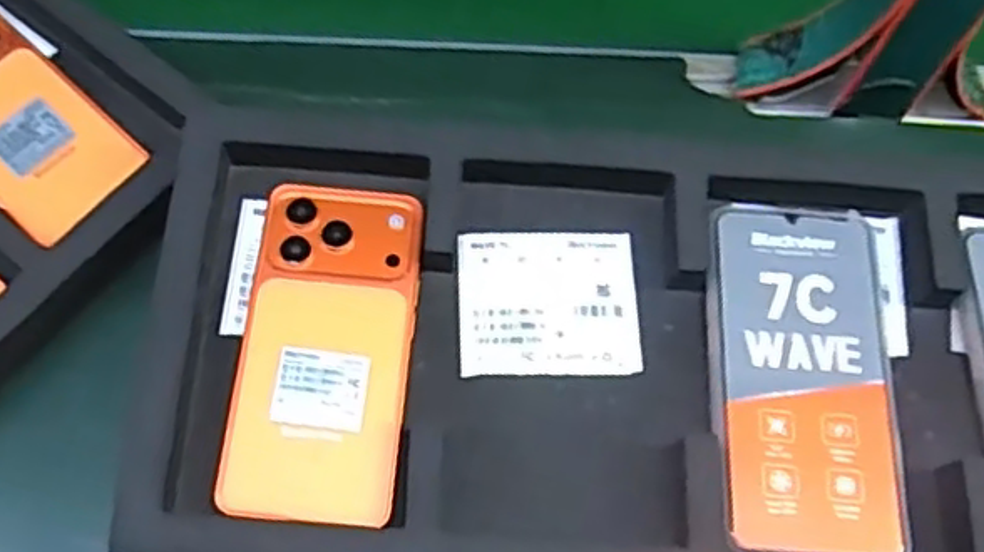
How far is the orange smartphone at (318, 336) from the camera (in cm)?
42.5
